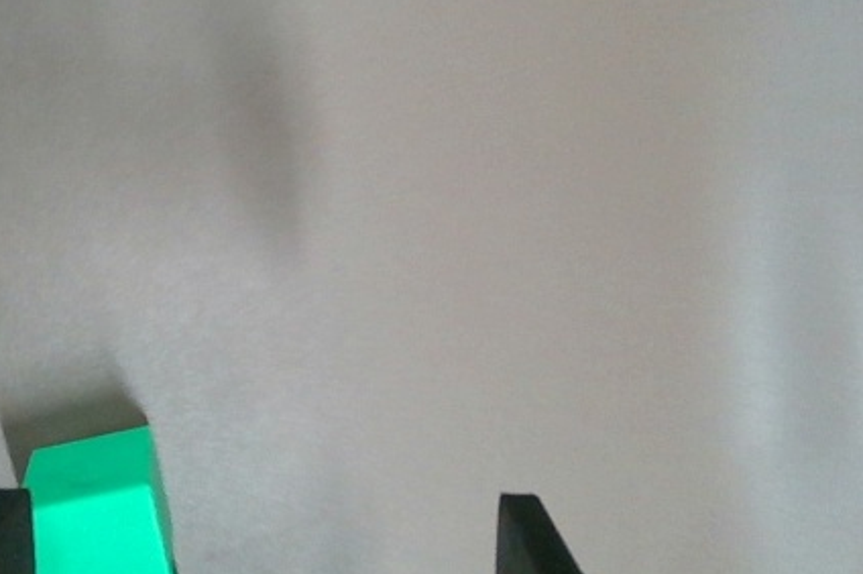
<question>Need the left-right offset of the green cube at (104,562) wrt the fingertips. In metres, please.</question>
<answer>left: 0.043</answer>
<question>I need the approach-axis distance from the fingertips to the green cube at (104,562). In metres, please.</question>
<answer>0.031</answer>
